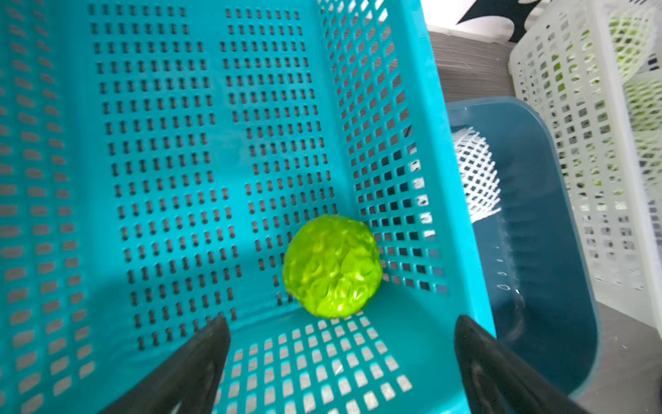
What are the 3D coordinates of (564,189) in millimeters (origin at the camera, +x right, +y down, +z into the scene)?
(211, -9, 213)

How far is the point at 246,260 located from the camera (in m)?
0.190

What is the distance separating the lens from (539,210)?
0.231 metres

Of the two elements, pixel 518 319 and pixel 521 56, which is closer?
pixel 518 319

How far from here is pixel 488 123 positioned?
0.722ft

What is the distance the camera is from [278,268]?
19.6 cm

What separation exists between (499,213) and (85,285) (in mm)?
371

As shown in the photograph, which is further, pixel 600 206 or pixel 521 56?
pixel 521 56

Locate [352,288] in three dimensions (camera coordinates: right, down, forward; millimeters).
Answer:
(10, 52, 145)

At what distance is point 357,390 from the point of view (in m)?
0.130

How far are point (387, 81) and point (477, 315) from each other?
142mm

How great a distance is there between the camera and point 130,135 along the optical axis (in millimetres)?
176

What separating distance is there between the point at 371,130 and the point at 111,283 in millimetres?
215

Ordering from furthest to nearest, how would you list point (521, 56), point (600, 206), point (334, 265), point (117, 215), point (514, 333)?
point (521, 56)
point (514, 333)
point (600, 206)
point (117, 215)
point (334, 265)

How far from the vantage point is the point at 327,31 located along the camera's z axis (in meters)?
0.215

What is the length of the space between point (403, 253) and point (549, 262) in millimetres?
176

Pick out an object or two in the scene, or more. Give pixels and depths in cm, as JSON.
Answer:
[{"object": "teal basket", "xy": [431, 119], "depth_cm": 13.0}]

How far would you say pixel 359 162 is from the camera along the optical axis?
19.8 cm
